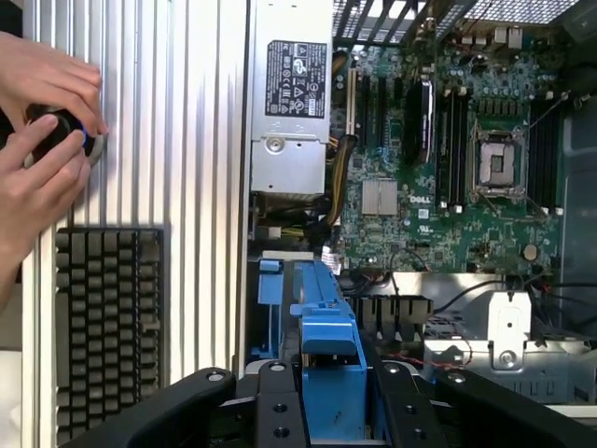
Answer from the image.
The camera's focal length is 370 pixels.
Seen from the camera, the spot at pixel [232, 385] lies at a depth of 100 mm.
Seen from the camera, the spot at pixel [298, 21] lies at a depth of 311 mm.
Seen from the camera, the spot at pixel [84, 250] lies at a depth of 436 mm.
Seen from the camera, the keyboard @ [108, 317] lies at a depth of 445 mm.
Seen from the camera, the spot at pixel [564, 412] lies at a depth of 390 mm.
